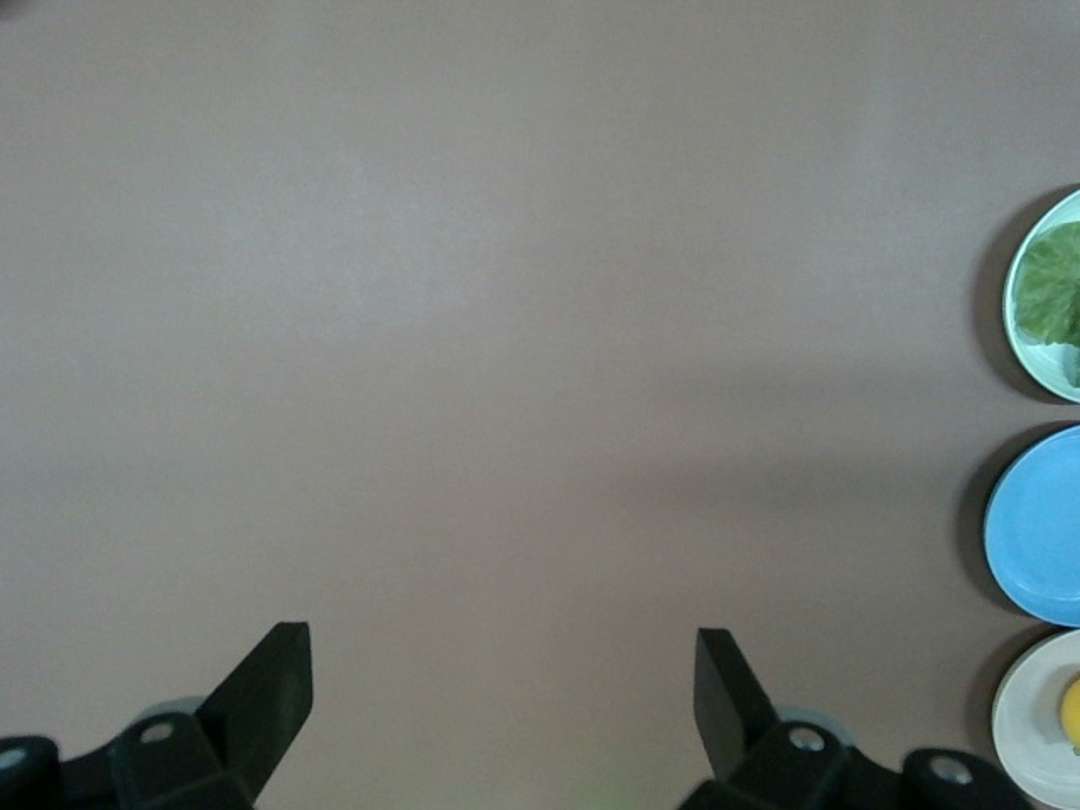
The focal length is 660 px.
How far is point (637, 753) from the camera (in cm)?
67.5
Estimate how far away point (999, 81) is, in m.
0.568
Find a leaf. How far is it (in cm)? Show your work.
Location: (1048, 291)
Endpoints: (1047, 232), (1047, 343)
Span in pixels = 343 - 232 = 111 px
Physical span: about 9.9 cm
Depth = focal length * physical span / span in pixels = 660 * 9.9 / 111 = 58.9 cm
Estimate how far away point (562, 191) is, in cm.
59.1
